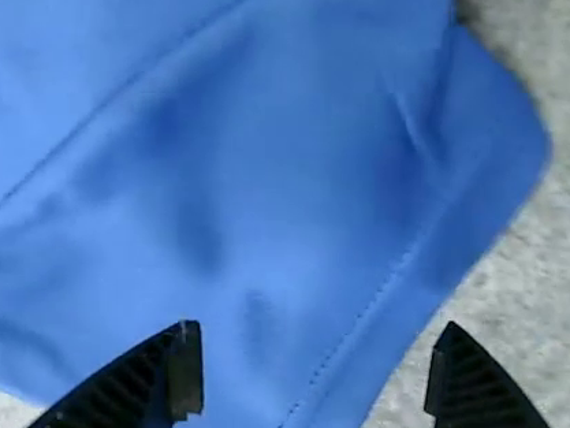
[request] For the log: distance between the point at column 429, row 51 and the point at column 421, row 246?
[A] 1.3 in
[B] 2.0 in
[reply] B
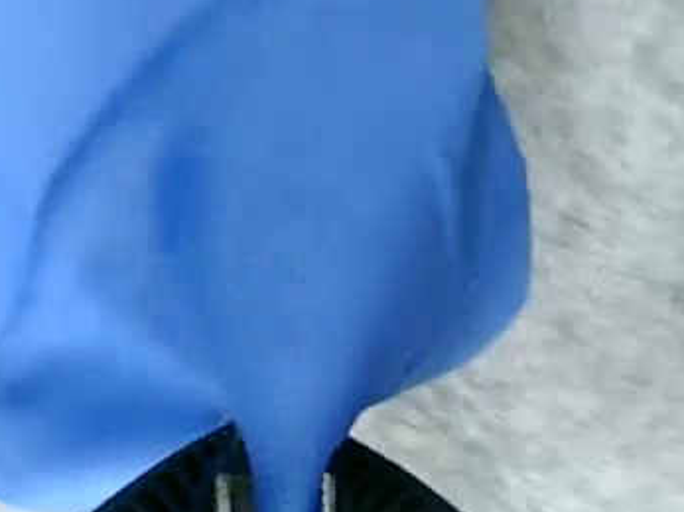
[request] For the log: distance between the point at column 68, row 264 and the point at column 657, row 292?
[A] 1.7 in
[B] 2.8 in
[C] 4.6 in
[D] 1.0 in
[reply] C
